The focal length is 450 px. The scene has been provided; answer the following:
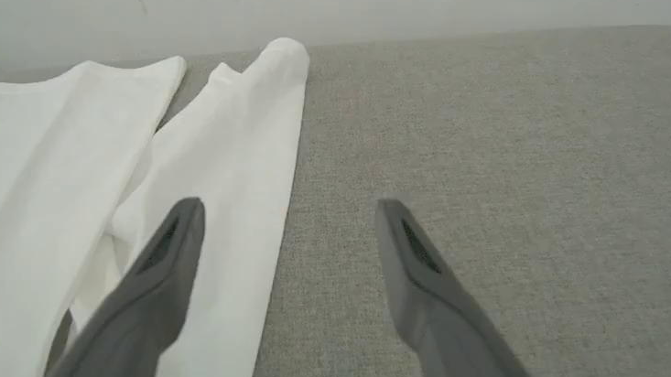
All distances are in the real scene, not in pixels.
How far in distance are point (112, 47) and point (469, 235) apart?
48.3cm

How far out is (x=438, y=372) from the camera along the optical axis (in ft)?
0.24

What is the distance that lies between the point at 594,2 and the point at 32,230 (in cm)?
59.2

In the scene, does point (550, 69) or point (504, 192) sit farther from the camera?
point (550, 69)

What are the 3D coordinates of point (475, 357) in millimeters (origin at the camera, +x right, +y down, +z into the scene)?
(20, 25, 70)

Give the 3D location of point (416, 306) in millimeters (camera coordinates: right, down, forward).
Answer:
(14, 20, 82)

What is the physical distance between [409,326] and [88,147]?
24.2cm

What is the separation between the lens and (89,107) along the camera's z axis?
28.9 cm

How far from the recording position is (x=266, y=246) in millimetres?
209

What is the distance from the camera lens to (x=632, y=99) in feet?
0.95

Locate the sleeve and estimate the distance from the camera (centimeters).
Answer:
(231, 192), 23.1 centimeters

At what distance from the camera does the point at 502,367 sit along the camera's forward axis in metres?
0.07

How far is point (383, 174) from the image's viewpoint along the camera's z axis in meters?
0.24

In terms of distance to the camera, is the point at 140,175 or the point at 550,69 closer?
the point at 140,175

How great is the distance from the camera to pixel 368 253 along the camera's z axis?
0.21 meters

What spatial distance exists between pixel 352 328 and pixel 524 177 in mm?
121

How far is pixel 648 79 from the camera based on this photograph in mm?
309

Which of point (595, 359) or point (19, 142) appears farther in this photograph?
point (19, 142)
